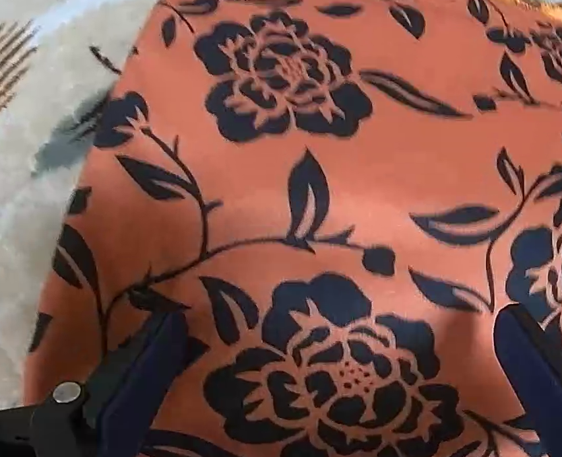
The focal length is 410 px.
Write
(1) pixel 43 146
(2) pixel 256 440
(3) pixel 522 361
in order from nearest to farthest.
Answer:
(3) pixel 522 361, (2) pixel 256 440, (1) pixel 43 146

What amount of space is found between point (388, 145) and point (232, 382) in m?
0.103

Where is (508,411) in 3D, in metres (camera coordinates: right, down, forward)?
(0.073, 0.063, 0.110)

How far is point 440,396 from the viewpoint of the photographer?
0.378 ft

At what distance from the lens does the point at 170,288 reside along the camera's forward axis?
13.2 centimetres

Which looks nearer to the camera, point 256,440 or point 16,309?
point 256,440

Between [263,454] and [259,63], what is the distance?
0.496 feet

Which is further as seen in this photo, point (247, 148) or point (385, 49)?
point (385, 49)

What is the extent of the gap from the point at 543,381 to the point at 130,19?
27.0 cm

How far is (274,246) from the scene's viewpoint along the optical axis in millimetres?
139

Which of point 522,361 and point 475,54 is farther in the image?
point 475,54

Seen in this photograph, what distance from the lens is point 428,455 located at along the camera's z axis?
4.18 inches

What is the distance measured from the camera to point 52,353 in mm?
108

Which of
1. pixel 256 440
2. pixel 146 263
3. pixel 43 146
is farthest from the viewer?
pixel 43 146

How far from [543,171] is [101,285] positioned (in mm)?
175

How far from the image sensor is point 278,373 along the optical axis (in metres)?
0.121

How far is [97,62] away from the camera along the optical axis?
202 mm

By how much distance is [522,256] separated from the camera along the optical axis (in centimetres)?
12.9

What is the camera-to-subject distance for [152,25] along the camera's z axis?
16.7cm

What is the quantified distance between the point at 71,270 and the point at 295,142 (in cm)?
9.4

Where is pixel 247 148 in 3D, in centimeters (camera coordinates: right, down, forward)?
(-1.3, -3.0, 15.1)

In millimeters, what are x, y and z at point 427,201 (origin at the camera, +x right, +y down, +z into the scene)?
(53, -10, 141)

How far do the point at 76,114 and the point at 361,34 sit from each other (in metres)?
0.150
